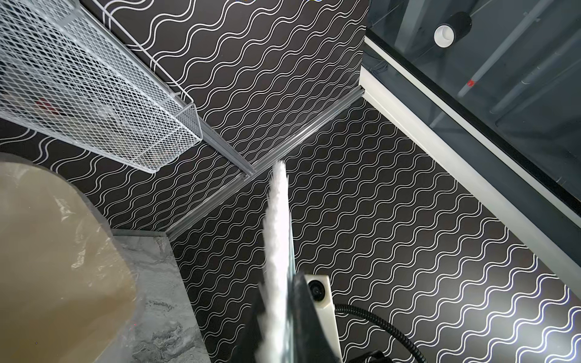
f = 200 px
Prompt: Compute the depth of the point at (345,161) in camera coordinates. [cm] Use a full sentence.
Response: The range from the camera to the point at (345,161) is 76.9 centimeters.

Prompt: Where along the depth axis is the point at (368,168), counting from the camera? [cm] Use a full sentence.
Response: The estimated depth of the point at (368,168) from the camera is 73.9 centimeters.

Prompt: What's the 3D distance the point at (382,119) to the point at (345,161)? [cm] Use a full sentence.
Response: The point at (345,161) lies at a distance from the point at (382,119) of about 21.3 centimeters.

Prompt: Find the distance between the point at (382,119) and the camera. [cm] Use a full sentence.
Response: The z-distance from the camera to the point at (382,119) is 78.6 centimeters.

